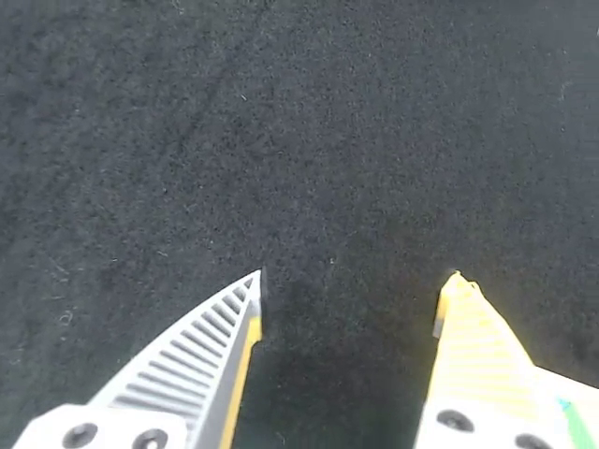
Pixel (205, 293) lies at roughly 16.5 cm from the camera.
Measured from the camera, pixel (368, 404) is 16.8 cm away.
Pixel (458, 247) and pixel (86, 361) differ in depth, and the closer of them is pixel (86, 361).
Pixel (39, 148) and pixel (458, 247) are 18.4 cm apart.
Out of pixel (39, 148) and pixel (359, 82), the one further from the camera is pixel (359, 82).
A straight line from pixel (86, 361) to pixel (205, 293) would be 4.6 cm long.
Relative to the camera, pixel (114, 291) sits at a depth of 15.6 cm.
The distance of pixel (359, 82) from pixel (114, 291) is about 15.1 cm.
